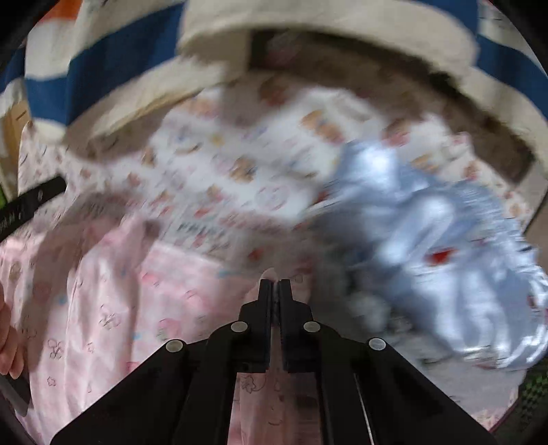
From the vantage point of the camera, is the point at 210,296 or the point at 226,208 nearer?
the point at 210,296

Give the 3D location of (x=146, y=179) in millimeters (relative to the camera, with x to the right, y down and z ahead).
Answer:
(-179, -72, 248)

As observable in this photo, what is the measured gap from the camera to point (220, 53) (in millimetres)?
101

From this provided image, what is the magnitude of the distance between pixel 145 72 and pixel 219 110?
0.093 meters

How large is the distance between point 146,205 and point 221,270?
0.134 metres

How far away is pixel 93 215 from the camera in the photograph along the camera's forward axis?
0.196 meters

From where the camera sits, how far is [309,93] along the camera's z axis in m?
0.161

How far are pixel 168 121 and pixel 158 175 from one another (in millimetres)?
83

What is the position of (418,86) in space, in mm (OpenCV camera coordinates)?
(215, -215, 203)

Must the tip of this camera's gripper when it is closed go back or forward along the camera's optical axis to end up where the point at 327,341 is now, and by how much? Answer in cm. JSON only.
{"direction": "back", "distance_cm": 6.3}

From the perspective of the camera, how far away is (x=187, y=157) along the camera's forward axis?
22.3 cm

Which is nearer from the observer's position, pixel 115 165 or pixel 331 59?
pixel 331 59

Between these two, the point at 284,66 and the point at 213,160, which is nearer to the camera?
the point at 284,66

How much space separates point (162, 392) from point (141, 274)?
0.148 metres

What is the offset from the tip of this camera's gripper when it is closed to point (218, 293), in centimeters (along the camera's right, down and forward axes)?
(-4.8, 1.6, 3.5)

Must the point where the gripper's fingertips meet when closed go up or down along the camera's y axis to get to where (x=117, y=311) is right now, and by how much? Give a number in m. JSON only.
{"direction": "down", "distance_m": 0.027}

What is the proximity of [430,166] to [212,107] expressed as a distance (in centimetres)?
24.2

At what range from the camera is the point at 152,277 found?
0.532 ft

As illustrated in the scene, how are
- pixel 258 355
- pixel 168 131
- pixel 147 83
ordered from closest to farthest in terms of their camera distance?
pixel 258 355 < pixel 147 83 < pixel 168 131

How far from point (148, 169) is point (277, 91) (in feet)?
0.634

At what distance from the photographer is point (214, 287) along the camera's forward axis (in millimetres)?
168

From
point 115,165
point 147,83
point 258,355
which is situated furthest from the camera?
point 115,165

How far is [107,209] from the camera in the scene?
0.207 metres

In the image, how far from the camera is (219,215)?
22.9 cm

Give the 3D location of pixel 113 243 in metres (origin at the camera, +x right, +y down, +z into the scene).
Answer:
(-0.131, 0.011, 0.134)

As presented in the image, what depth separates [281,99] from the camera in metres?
0.167

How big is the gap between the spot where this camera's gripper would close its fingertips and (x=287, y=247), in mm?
84
